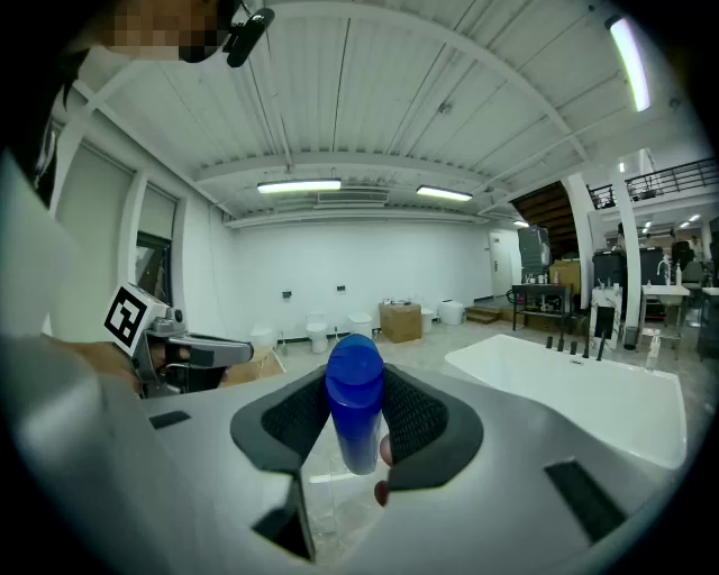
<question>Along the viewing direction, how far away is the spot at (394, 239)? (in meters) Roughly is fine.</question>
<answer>3.80 m.</answer>
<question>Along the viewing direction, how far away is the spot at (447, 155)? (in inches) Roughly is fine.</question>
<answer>79 in.</answer>
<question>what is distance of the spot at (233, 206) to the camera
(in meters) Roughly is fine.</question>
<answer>2.68 m.</answer>
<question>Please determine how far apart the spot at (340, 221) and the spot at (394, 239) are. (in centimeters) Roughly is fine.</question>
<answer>128 cm.</answer>
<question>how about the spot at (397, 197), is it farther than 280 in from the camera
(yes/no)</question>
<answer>No.</answer>
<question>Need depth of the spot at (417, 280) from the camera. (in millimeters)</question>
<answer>3890 mm.</answer>
